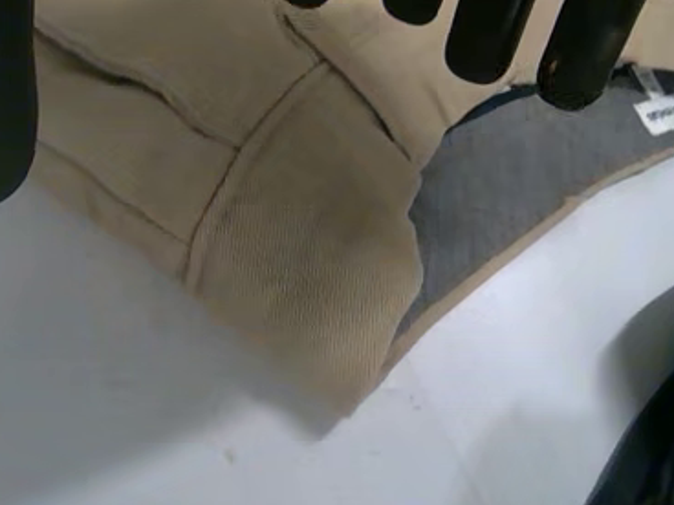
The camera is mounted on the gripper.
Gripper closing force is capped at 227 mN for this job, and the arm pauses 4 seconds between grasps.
Find the distance between the surface at (x=372, y=423) and the camera.
approx. 16.1cm
how far is the surface at (x=372, y=423) from the small white label at pixel (x=669, y=112) in real life
approx. 25.1cm
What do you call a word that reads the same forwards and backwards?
It is called a palindrome.
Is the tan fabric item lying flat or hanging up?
It is lying on a white surface, with some creases and folds in it.
Give me the range from the camera to the small white label at pixel (x=669, y=112).
approx. 33.6cm
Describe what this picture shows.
A tan garment with a grey inner side and a white label lies on a white surface, with black gripper fingers at the top edge and a dark object in the lower right corner.
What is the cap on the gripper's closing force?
227 mN
Where along the depth axis is the surface at (x=15, y=432), counting from the camera?
approx. 11.8cm
